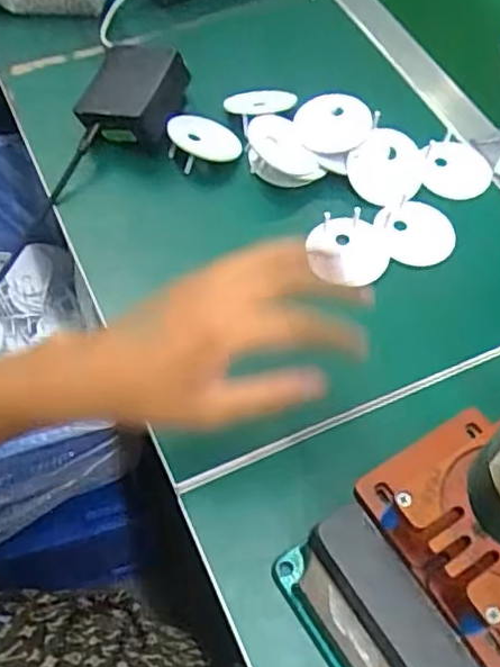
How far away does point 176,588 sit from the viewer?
2.769 feet

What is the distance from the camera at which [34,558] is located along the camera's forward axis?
2.663 feet

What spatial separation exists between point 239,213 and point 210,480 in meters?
0.238

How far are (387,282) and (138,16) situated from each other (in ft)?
1.076

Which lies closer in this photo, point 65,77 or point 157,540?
point 65,77

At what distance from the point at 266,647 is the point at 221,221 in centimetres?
33.4

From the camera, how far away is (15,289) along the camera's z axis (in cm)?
90.8

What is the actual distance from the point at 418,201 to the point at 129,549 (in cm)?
55.6

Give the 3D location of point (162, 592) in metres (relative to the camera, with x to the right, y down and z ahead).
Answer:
(-0.110, 0.324, 0.844)

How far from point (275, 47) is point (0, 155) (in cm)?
33.2

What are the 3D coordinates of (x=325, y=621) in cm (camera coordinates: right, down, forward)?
(4.1, 15.5, 36.2)

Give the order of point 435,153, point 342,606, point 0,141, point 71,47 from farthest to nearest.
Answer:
point 0,141 → point 71,47 → point 435,153 → point 342,606

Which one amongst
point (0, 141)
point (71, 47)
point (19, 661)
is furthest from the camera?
point (0, 141)

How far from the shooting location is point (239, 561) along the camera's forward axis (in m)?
0.411

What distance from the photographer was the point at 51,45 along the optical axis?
621mm

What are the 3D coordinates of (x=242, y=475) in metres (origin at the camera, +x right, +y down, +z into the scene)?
(-0.005, 0.090, 0.431)

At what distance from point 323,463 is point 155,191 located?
0.267 metres

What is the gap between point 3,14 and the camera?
62.6 cm

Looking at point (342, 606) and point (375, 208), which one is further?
point (375, 208)

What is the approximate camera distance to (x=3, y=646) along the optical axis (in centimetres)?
48.7

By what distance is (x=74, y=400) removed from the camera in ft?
1.213

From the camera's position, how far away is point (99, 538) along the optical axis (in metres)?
0.827

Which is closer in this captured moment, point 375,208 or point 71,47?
point 375,208
